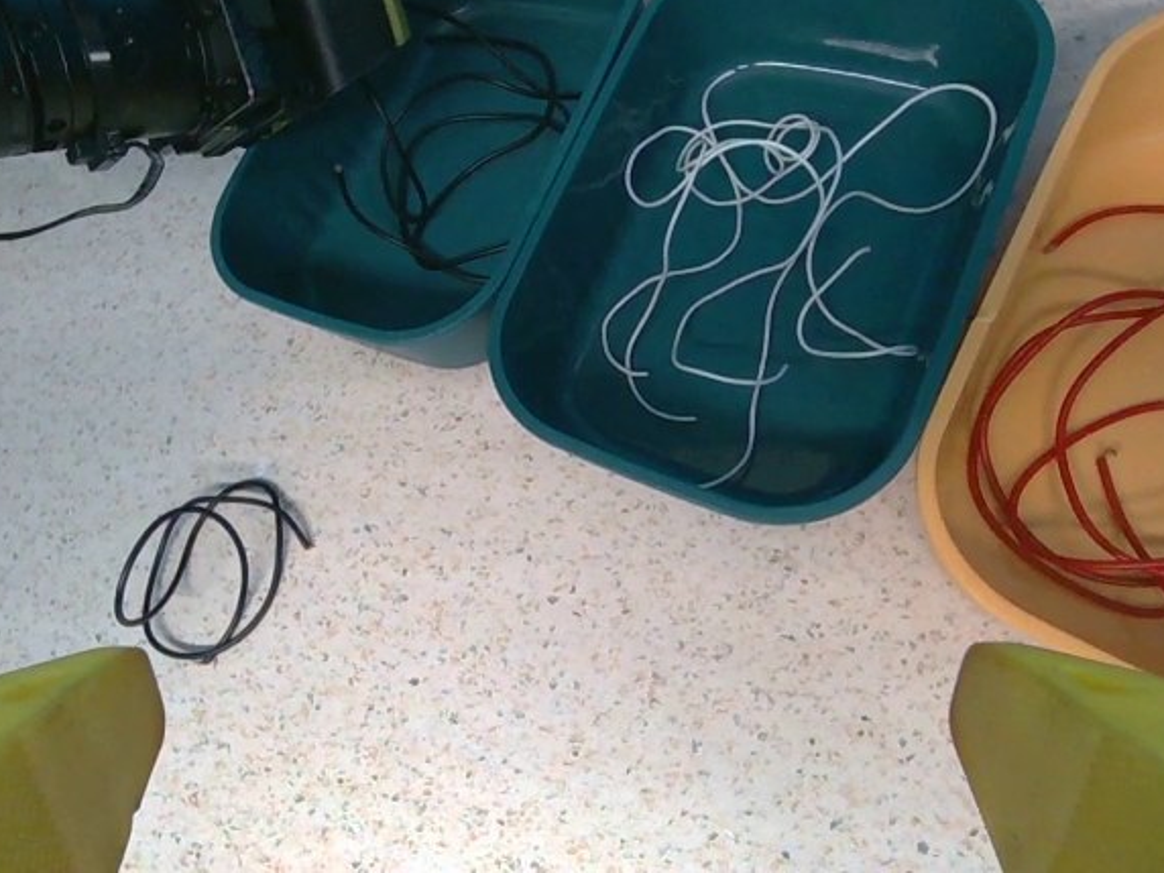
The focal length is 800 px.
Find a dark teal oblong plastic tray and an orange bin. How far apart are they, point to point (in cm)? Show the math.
Dark teal oblong plastic tray: at (817, 13), depth ≈ 36.1 cm
Orange bin: at (1124, 141), depth ≈ 32.6 cm
Gap across the image ≈ 13.4 cm
Depth gap = 36.1 - 32.6 = 3.5 cm
Total distance = sqrt(gap across the image^2 + depth gap^2) = sqrt(13.4^2 + 3.5^2) = 13.8 cm
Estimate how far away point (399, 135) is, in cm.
45.1
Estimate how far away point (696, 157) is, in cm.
38.7
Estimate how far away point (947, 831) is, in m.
0.274
